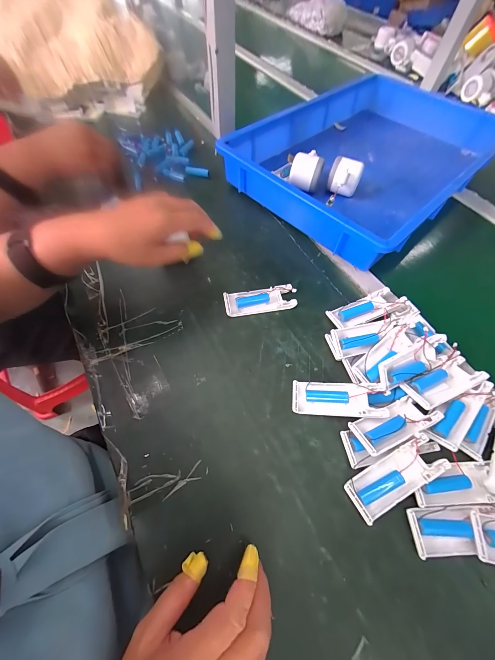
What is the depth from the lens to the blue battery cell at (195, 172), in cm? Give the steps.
Edge pixels: (184, 170), (209, 174)
Physical span across the line of sight ≈ 5.3 cm
Span in pixels = √((209 - 184)² + (174 - 170)²) = 25 px
Focal length ≈ 260 px
Distance from the camera = focal length × physical span / span in pixels = 260 × 5.3 / 25 = 55.1 cm
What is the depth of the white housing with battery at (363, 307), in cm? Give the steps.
Edge pixels: (326, 316), (406, 297)
Physical span across the line of sight ≈ 12.0 cm
Span in pixels = √((406 - 326)² + (316 - 297)²) = 82 px
Distance from the camera = focal length × physical span / span in pixels = 260 × 12.0 / 82 = 38.0 cm
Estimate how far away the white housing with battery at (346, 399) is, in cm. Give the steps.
Edge pixels: (291, 402), (387, 407)
Physical span across the line of sight ≈ 11.5 cm
Span in pixels = √((387 - 291)² + (407 - 402)²) = 96 px
Distance from the camera = focal length × physical span / span in pixels = 260 × 11.5 / 96 = 31.1 cm
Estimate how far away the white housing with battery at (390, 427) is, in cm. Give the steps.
Edge pixels: (362, 445), (437, 410)
Physical span across the line of sight ≈ 9.4 cm
Span in pixels = √((437 - 362)² + (445 - 410)²) = 83 px
Distance from the camera = focal length × physical span / span in pixels = 260 × 9.4 / 83 = 29.4 cm
